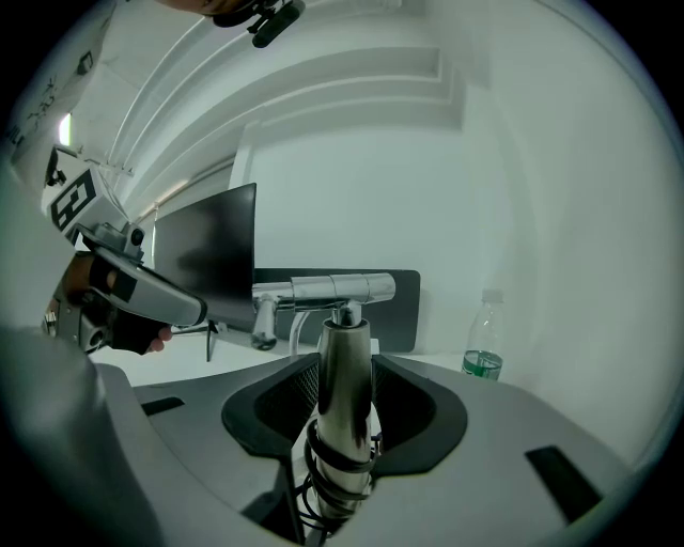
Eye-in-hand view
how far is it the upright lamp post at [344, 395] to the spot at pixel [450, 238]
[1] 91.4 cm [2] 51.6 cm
2
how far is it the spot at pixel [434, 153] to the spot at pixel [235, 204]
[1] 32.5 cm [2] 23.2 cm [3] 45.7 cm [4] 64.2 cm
4
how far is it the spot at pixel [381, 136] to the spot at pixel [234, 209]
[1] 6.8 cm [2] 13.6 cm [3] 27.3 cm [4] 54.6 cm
4
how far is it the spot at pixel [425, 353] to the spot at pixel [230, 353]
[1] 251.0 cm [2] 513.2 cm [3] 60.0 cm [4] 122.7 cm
3
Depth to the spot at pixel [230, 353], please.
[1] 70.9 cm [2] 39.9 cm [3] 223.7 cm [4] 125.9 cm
2
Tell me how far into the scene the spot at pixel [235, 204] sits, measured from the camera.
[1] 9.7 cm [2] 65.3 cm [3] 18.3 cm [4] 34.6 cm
4
